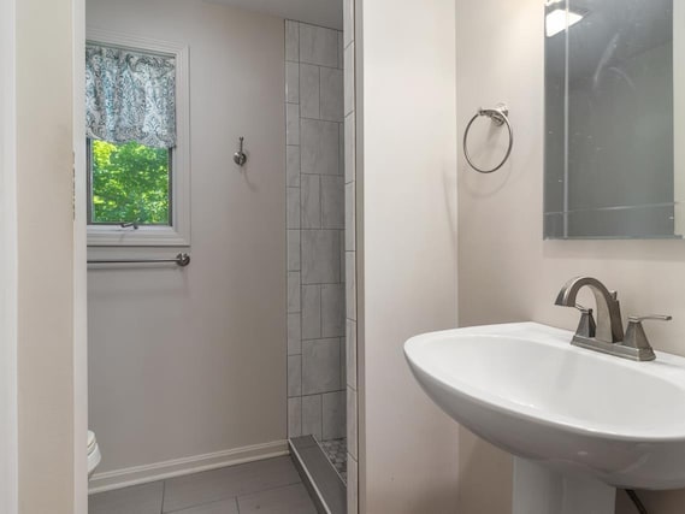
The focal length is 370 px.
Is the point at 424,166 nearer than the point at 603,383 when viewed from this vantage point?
No

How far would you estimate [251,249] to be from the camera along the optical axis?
2.01 m

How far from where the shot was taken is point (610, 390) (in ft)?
2.22

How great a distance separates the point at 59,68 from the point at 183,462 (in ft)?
5.95

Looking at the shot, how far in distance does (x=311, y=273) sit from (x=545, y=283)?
137 centimetres

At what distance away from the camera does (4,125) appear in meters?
0.69

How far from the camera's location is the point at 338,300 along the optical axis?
2.20 meters

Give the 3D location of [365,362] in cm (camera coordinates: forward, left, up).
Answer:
(116, -7, -34)

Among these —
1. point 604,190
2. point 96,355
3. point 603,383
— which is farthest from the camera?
point 96,355

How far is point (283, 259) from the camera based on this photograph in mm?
2075

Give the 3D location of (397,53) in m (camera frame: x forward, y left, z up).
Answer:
(1.19, -0.18, 0.67)

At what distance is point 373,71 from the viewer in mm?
1162

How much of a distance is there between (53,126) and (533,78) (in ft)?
3.81

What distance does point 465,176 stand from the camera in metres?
1.25

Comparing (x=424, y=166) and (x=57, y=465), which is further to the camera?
(x=424, y=166)

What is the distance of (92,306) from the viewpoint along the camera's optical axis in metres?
1.76

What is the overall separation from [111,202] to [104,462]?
4.07ft

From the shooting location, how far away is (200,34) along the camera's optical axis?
1916mm

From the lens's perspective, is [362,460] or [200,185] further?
[200,185]

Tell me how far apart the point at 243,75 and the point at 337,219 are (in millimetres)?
927

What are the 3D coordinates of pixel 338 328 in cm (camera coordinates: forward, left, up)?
(220, 2, -43)

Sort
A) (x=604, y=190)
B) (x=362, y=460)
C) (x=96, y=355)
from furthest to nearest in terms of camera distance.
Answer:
(x=96, y=355) > (x=362, y=460) > (x=604, y=190)

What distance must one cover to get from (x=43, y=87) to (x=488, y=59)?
1.15 m
